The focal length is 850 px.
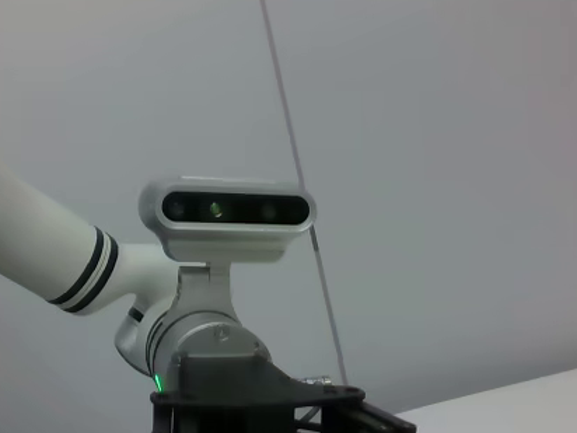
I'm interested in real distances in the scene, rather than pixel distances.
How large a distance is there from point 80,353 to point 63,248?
1.096ft

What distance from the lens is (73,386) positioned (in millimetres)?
856

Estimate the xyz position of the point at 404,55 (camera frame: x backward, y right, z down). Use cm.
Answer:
(-90.4, 12.1, -16.9)

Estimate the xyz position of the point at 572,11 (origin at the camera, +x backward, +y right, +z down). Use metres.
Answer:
(-0.933, 0.301, -0.217)

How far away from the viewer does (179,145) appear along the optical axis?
2.852 ft

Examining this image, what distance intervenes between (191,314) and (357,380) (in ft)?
1.416

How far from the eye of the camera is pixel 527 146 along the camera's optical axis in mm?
934

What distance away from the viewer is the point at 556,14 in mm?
930

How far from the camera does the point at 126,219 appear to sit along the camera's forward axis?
2.837 ft

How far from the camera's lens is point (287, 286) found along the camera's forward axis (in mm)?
886

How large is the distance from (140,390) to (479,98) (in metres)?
0.472

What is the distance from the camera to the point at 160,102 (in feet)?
2.833

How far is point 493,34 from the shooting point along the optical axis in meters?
0.920

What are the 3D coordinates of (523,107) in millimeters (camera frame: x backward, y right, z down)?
(-930, 251, -117)

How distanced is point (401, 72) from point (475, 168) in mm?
132

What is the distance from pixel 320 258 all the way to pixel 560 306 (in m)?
0.277

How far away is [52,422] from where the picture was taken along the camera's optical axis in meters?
0.854

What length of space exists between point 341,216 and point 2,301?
359mm
